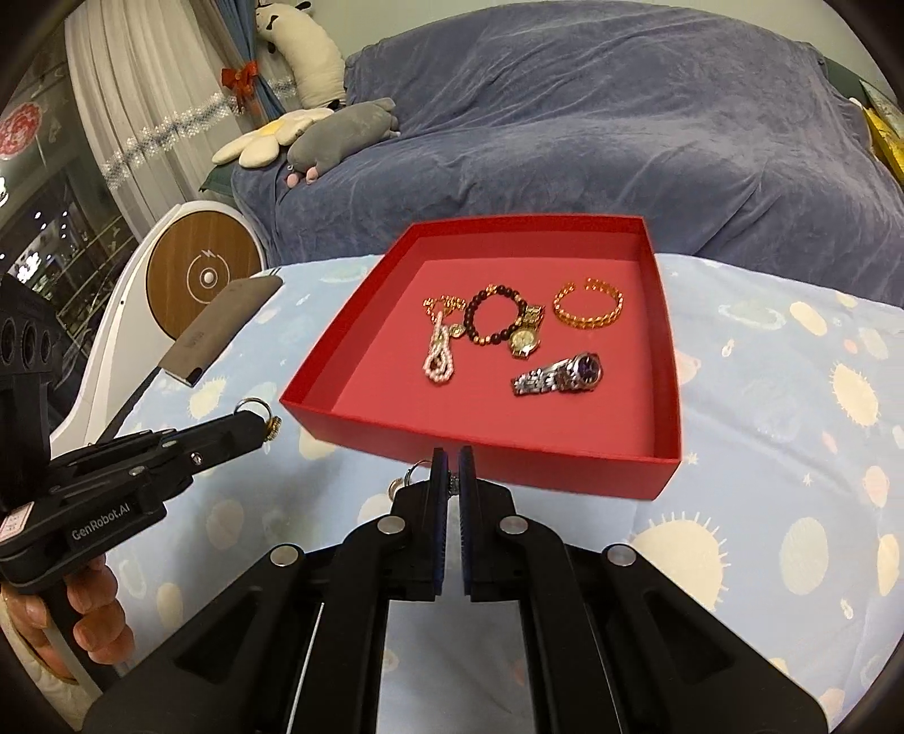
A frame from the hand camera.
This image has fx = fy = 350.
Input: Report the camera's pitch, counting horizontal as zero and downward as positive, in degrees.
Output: 46 degrees.
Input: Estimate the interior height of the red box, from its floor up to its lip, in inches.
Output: 1.8 inches.
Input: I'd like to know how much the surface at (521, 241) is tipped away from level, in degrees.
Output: 86 degrees.
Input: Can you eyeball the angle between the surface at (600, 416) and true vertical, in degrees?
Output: 89 degrees.
